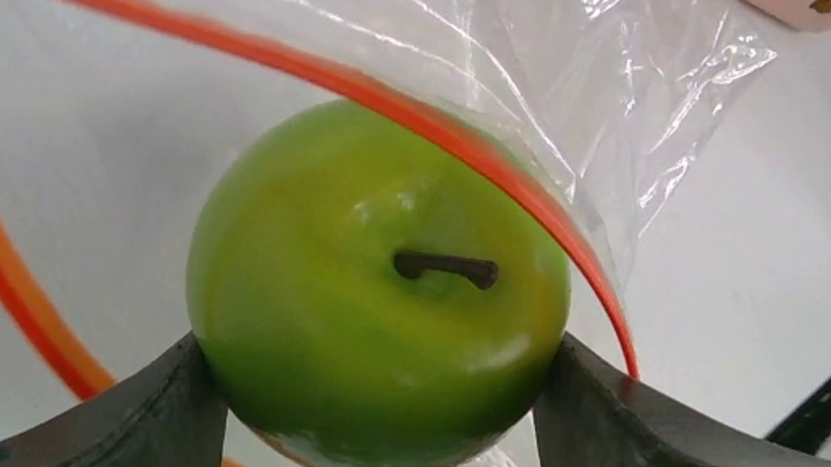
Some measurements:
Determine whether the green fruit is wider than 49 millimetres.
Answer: yep
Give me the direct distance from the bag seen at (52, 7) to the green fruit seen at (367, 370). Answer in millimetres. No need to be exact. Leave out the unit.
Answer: 157
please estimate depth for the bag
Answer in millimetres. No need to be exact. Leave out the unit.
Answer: 184
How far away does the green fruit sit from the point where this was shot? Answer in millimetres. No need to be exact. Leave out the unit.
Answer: 102
